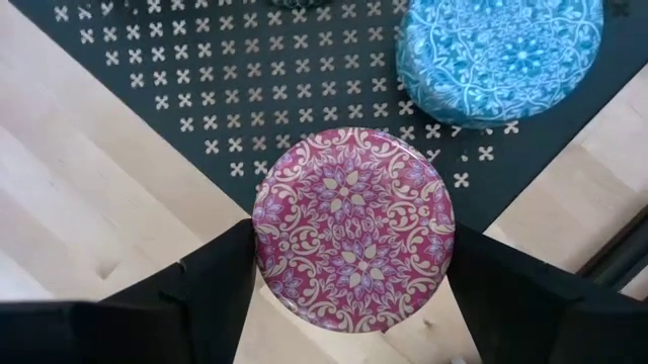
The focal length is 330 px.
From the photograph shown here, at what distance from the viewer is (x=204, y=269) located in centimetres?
7.0

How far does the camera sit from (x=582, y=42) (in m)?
0.103

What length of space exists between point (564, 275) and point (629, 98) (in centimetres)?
29.3

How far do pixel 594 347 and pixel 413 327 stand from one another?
26.3 cm

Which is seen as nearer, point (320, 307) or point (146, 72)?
point (320, 307)

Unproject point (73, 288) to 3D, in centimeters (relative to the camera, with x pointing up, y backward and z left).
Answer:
(-10.4, -31.3, 23.9)

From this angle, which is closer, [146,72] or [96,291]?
[146,72]

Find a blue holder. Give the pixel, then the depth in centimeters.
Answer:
(497, 51), 10.7 centimeters

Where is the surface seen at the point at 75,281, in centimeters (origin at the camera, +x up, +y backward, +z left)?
(-9.7, -31.3, 23.7)

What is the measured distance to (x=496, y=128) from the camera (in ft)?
0.477

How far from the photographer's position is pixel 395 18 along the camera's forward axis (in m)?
0.147

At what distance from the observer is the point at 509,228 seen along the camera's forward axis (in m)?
0.279

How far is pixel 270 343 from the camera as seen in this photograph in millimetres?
303

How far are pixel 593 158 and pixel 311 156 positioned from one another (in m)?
0.287

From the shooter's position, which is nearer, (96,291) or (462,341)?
(462,341)

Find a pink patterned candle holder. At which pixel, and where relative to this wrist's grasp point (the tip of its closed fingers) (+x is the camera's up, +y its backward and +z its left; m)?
(352, 243), offset (0.000, 0.011, 0.001)

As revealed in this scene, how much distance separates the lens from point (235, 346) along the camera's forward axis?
8.4cm

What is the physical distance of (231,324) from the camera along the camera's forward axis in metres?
0.081

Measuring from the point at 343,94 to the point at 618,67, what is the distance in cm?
11.7
